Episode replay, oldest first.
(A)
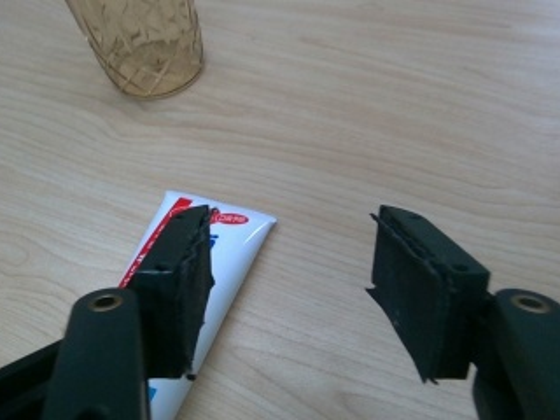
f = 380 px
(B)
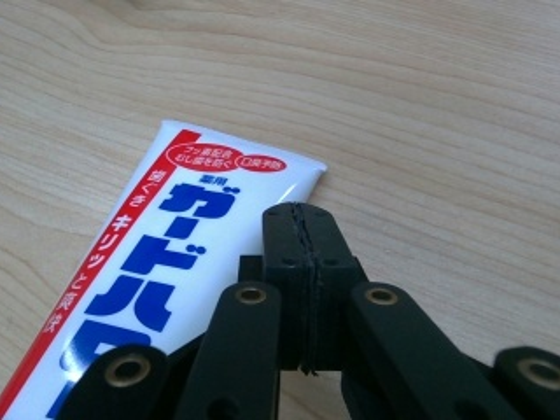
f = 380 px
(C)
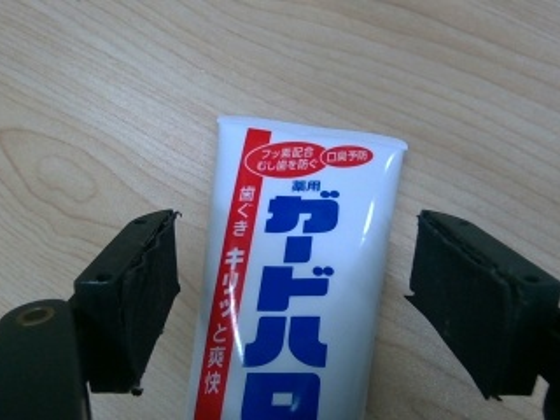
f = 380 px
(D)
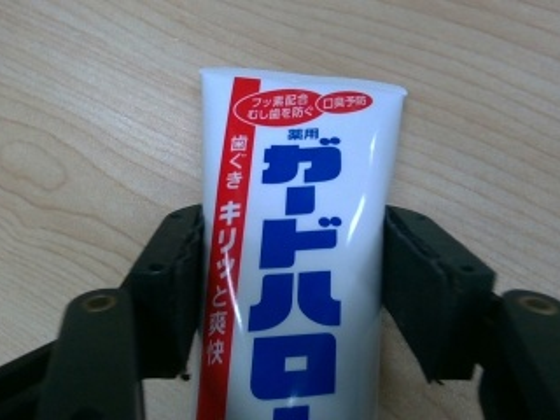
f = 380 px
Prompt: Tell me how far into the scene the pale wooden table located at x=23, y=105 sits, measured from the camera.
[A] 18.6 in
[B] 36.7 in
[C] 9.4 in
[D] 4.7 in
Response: D

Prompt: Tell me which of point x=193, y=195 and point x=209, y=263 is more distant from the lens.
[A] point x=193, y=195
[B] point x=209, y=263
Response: A

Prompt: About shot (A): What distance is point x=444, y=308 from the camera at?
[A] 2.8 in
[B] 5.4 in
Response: A

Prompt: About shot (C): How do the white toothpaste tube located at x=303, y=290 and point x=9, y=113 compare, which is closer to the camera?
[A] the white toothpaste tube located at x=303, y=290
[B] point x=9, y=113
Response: A

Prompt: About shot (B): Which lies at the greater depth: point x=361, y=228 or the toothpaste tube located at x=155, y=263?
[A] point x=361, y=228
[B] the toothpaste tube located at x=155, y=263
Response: A

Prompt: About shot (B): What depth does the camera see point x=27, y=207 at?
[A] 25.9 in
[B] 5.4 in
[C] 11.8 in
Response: B

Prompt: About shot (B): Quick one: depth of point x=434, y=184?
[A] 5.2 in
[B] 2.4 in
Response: A

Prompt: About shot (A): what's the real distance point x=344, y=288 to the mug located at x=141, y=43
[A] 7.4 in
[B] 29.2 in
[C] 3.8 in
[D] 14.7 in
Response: A

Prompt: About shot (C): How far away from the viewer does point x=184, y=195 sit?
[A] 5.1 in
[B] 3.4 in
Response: A

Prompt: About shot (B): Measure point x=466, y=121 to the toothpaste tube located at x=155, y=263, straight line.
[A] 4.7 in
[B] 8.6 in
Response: A

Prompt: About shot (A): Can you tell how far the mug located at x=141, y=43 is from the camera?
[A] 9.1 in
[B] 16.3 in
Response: A

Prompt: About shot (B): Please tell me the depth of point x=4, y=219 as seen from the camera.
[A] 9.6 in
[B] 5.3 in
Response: B

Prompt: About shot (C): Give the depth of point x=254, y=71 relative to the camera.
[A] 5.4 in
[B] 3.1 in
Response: A

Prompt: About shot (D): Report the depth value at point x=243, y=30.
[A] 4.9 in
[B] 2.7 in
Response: A

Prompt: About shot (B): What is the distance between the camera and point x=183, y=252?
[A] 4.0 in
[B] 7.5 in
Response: A

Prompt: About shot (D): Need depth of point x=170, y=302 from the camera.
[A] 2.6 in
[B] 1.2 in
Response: A

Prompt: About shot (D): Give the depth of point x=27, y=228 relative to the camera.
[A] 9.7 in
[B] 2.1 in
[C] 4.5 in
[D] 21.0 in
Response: C

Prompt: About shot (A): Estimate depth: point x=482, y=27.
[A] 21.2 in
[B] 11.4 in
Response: B

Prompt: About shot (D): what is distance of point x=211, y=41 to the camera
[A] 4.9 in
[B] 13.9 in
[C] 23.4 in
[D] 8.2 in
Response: A

